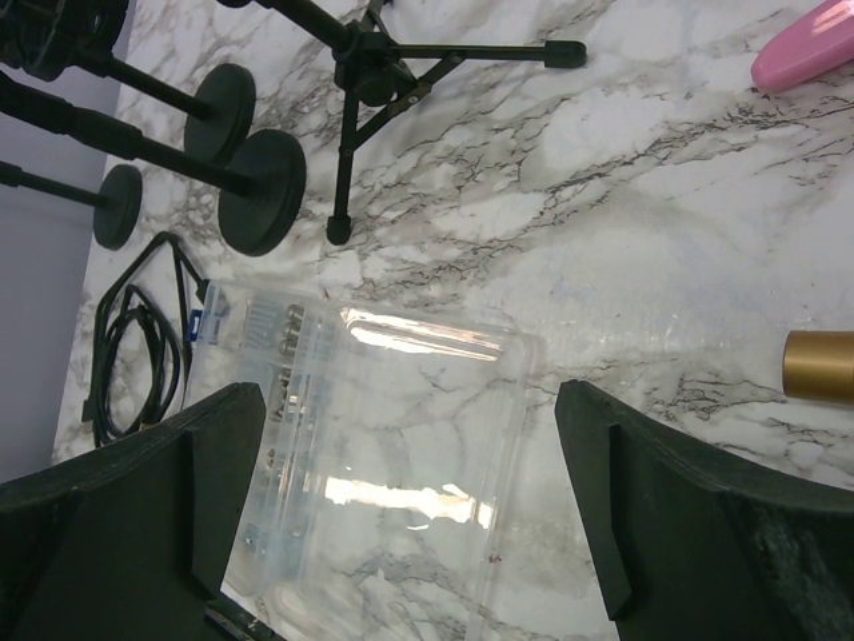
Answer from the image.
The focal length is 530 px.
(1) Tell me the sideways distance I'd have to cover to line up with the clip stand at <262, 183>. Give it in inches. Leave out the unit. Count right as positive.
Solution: -5.1
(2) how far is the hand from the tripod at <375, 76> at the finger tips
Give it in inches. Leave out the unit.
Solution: 8.5
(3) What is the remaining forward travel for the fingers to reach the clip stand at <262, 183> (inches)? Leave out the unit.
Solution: 11.3
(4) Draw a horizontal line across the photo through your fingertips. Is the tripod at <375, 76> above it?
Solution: yes
